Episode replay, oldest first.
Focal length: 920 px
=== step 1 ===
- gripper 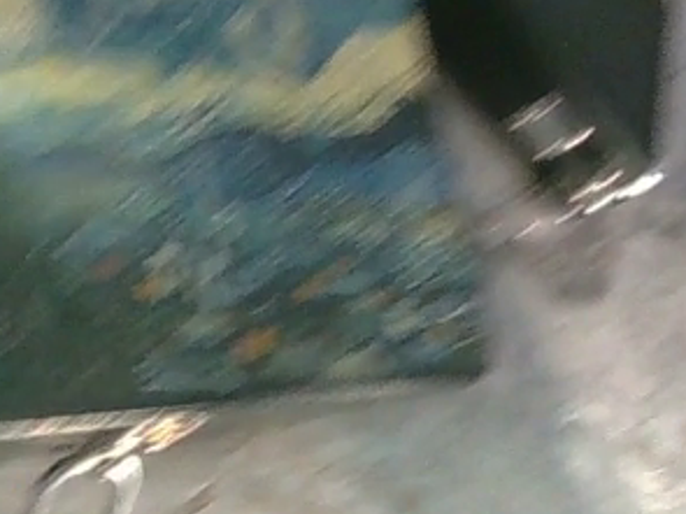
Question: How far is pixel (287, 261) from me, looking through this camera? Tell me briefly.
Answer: It's roughly 0.23 m from the lens.

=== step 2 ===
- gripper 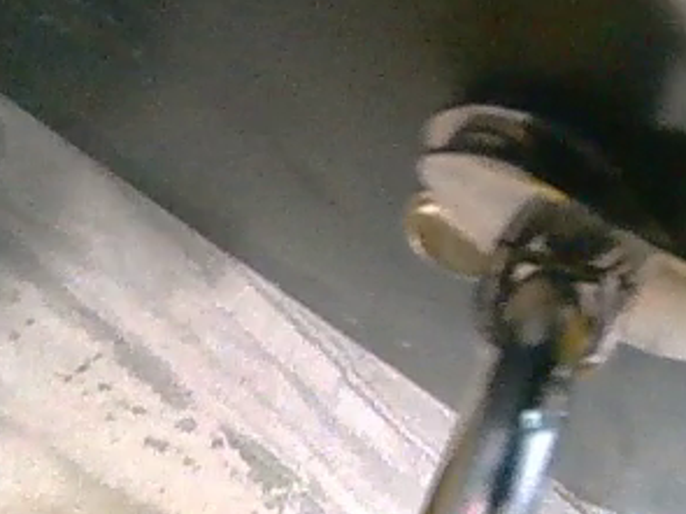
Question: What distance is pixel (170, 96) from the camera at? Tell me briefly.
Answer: That's 0.07 m.

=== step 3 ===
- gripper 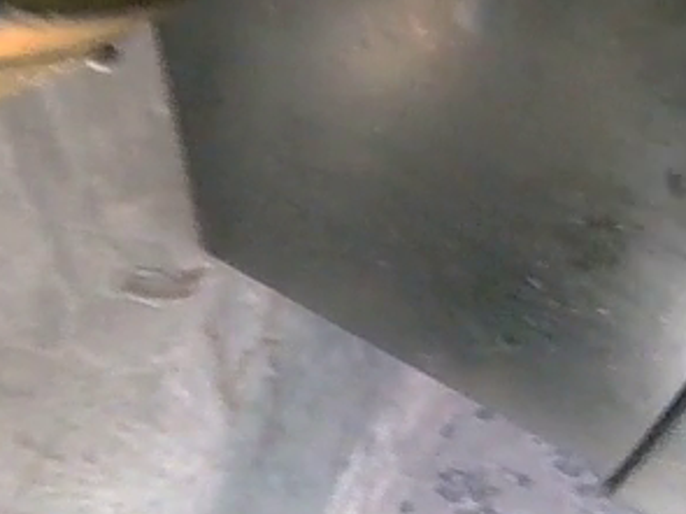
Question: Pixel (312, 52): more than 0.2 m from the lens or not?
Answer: No

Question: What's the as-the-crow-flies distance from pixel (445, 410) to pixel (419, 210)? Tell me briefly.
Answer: I'd say 0.45 m.

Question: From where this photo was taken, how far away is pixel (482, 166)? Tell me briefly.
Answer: I'd say 0.09 m.

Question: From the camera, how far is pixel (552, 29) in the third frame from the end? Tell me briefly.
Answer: Roughly 0.43 m from the viewpoint.

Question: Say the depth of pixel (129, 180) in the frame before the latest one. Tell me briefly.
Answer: Somewhere near 0.10 m.

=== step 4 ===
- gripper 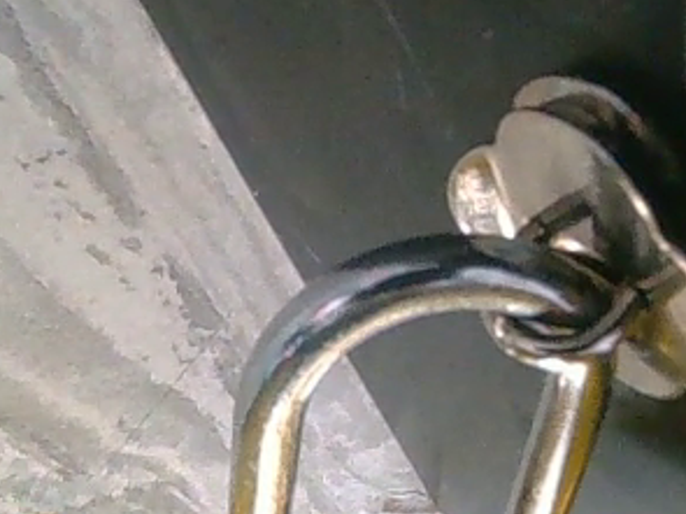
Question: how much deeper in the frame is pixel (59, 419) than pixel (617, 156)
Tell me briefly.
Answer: By about 0.05 m.

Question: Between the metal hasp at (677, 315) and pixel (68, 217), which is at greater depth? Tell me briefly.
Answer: Pixel (68, 217) sits farther back.

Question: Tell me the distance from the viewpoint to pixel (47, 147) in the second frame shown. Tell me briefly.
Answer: I'd say 0.09 m.

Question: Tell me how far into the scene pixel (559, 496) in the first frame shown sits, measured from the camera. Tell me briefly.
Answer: I'd say 0.43 m.

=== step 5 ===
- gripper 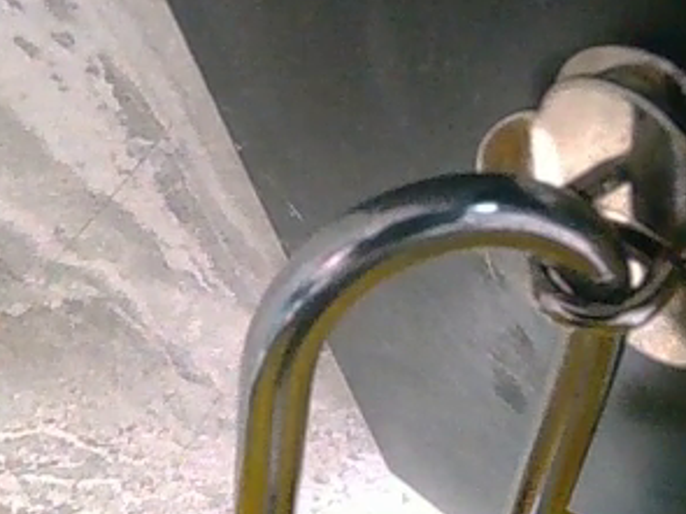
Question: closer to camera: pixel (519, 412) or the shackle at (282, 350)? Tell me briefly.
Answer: It looks like the shackle at (282, 350) is nearer.

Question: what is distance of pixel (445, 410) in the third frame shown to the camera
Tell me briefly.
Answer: It's about 0.54 m away.

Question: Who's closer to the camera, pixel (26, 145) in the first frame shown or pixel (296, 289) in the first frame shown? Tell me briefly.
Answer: Pretty sure it's pixel (26, 145) in the first frame shown.

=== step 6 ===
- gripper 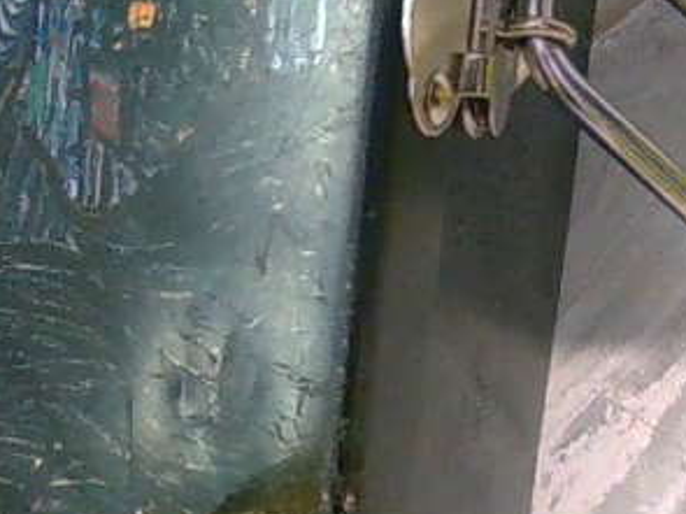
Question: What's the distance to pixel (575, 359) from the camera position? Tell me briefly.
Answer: Depth: 0.16 m.

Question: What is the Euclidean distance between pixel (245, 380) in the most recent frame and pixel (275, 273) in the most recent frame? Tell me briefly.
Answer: Somewhere around 0.01 m.

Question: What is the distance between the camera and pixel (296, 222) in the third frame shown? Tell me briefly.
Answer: Pixel (296, 222) in the third frame shown sits about 0.12 m away.

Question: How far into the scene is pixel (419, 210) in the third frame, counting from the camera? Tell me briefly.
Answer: Maybe 0.10 m.

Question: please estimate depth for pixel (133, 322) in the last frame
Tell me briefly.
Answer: It's 0.09 m away.

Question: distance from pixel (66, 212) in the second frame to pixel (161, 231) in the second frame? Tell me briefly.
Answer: 0.01 m or so.

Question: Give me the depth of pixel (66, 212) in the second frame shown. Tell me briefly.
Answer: I'd say 0.09 m.

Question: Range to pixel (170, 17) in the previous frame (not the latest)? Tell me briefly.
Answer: About 0.10 m.

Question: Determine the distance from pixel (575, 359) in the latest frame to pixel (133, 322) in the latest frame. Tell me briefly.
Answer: Roughly 0.09 m in a straight line.

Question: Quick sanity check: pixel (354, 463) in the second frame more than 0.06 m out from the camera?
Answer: Yes

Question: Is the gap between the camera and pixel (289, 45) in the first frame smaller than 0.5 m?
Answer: Yes

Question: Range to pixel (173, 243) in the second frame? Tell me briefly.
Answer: The camera is 0.10 m from pixel (173, 243) in the second frame.

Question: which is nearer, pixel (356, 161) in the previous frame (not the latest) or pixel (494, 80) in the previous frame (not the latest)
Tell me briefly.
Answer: Pixel (494, 80) in the previous frame (not the latest) is nearer the lens.

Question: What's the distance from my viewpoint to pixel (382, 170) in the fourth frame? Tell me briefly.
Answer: 0.09 m or so.

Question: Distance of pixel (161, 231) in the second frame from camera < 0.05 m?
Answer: No

